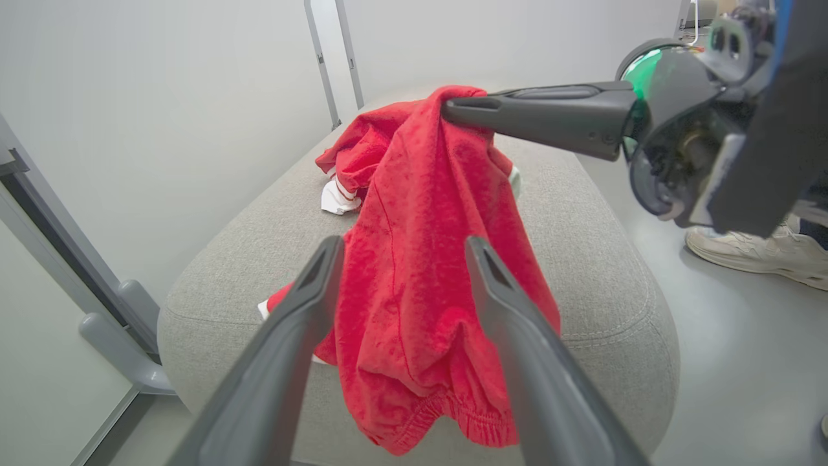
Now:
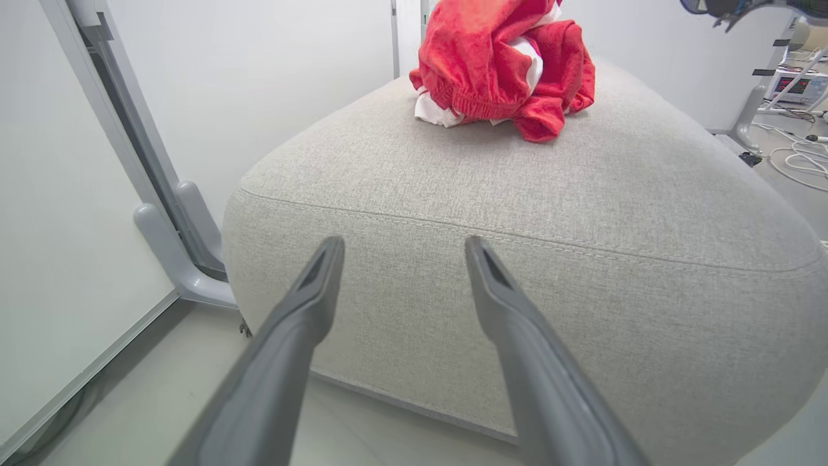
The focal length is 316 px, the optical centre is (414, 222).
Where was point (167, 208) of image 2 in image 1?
[112, 309]
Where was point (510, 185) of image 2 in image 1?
hidden
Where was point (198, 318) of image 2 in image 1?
[160, 410]
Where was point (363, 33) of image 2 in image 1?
[293, 87]
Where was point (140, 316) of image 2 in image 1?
[101, 421]
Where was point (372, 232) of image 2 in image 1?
hidden
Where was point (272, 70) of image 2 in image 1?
[200, 149]
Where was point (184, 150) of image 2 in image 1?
[120, 251]
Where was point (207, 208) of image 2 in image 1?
[154, 300]
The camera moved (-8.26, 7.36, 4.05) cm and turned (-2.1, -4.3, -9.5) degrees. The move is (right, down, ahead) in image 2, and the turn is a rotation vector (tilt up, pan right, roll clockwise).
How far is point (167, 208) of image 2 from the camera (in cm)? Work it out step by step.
Same point in image 1: (112, 309)
Lens distortion: too large to triangulate
Depth ≈ 52.7 cm
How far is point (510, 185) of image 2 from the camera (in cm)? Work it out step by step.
Same point in image 1: hidden, so can't triangulate
Depth ≈ 25.2 cm
